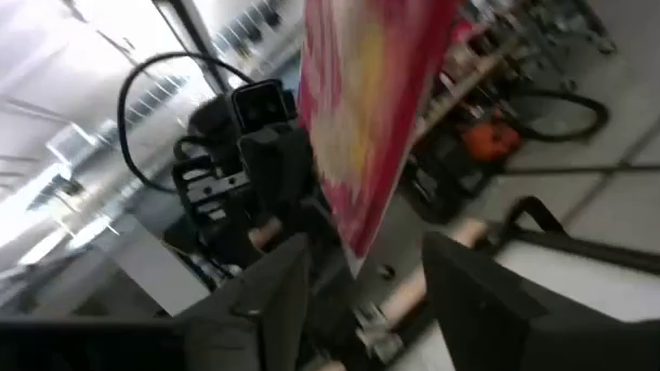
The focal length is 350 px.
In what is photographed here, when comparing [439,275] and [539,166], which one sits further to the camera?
[539,166]

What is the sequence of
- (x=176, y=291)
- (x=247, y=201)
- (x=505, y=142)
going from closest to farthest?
(x=247, y=201)
(x=505, y=142)
(x=176, y=291)

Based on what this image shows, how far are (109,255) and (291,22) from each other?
12.114 feet

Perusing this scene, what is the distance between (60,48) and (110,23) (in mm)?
424

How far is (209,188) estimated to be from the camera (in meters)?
0.274

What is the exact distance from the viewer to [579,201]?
194.8 centimetres

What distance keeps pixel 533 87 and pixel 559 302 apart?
3701mm

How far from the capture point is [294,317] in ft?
0.267

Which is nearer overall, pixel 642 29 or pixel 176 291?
pixel 642 29

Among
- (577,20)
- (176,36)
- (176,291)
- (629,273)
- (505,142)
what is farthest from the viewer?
(176,291)

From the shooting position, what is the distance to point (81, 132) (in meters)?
3.597

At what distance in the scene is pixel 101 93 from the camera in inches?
136.34

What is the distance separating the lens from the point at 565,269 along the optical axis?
0.508 meters

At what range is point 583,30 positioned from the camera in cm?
331.0

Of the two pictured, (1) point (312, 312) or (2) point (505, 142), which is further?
(2) point (505, 142)

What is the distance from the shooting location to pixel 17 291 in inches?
159.32

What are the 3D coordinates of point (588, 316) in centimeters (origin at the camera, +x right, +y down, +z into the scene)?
(4.2, 2.1, 5.7)

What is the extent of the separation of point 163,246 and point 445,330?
4.991 m

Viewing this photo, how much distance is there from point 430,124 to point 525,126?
781mm

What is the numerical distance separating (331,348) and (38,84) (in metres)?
3.479

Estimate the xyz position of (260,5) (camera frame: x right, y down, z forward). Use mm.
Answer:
(-762, -1956, 3796)

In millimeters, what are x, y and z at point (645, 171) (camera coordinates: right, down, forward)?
(1602, -71, 1761)

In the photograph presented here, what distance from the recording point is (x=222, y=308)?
0.198ft
